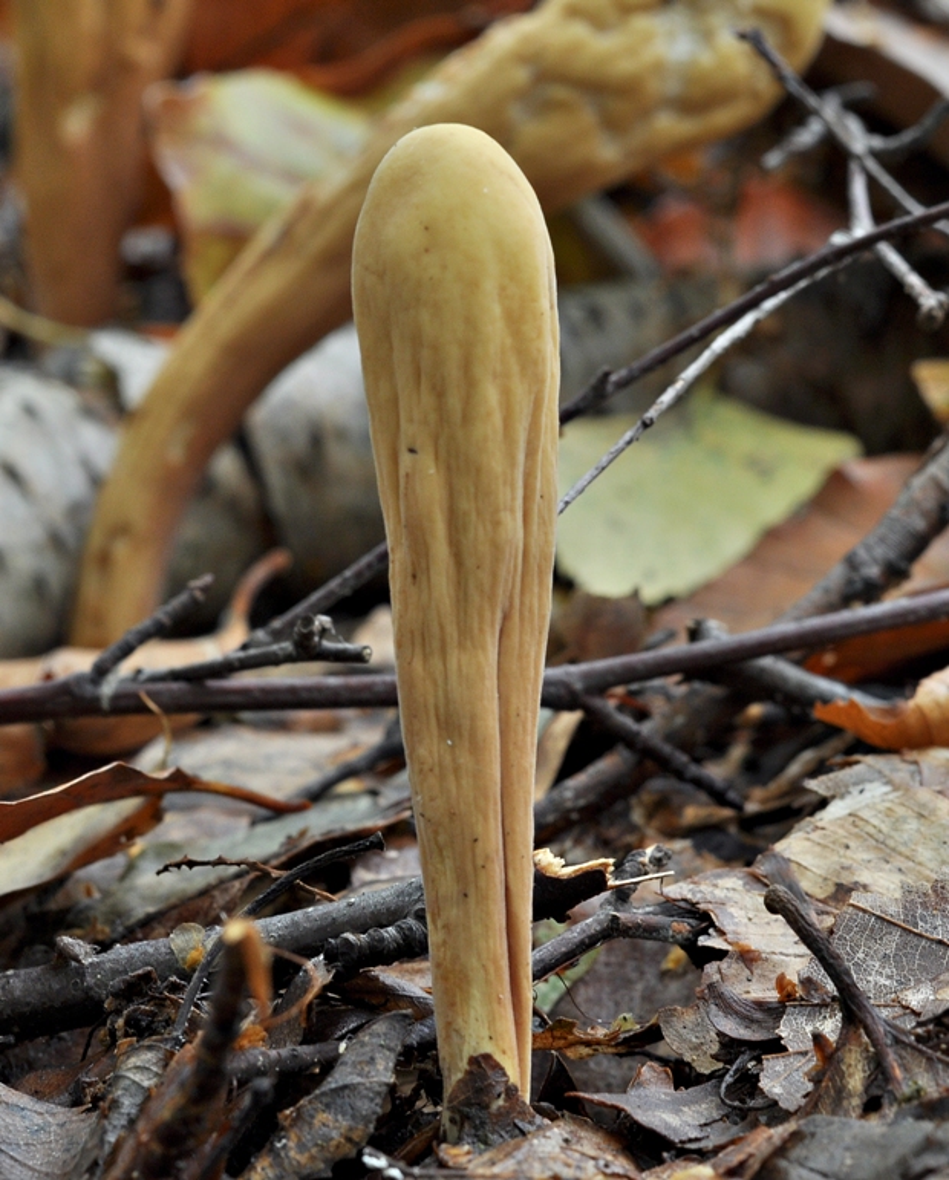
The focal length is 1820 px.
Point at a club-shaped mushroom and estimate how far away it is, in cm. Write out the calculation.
Location: (467, 545)
Edges: (452, 124), (521, 1088)
Size in pixels = sqrt((521 - 452)^2 + (1088 - 124)^2) = 966 px
Physical size: about 10.7 cm
Distance = focal length * physical size / size in pixels = 1820 * 10.7 / 966 = 20.2 cm
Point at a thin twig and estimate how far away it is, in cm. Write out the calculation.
Location: (692, 378)
Edges: (557, 507), (851, 259)
Size in pixels = sqrt((851 - 557)^2 + (507 - 259)^2) = 385 px
Physical size: about 5.7 cm
Distance = focal length * physical size / size in pixels = 1820 * 5.7 / 385 = 26.9 cm
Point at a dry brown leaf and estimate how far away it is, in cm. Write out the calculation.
Location: (675, 1108)
Edges: (579, 1095), (749, 1130)
Size in pixels = sqrt((749 - 579)^2 + (1130 - 1095)^2) = 174 px
Physical size: about 2.0 cm
Distance = focal length * physical size / size in pixels = 1820 * 2.0 / 174 = 20.9 cm
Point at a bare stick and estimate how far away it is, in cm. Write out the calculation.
Location: (660, 752)
Edges: (580, 698), (741, 805)
Size in pixels = sqrt((741 - 580)^2 + (805 - 698)^2) = 193 px
Physical size: about 3.0 cm
Distance = focal length * physical size / size in pixels = 1820 * 3.0 / 193 = 28.3 cm
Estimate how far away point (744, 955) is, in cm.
23.3
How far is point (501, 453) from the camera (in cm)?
20.0
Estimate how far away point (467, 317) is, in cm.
19.4
